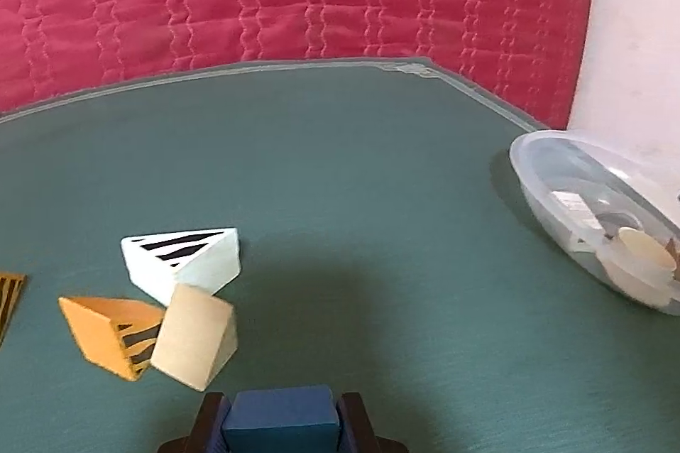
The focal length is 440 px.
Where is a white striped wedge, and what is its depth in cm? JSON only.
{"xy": [185, 257], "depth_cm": 19.2}
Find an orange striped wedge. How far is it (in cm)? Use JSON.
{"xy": [111, 335], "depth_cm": 15.8}
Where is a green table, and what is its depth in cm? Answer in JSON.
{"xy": [391, 189], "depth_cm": 29.7}
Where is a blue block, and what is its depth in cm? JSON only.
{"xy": [281, 424], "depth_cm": 10.6}
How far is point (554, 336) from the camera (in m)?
0.198
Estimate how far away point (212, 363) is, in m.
0.175
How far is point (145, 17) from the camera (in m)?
0.477
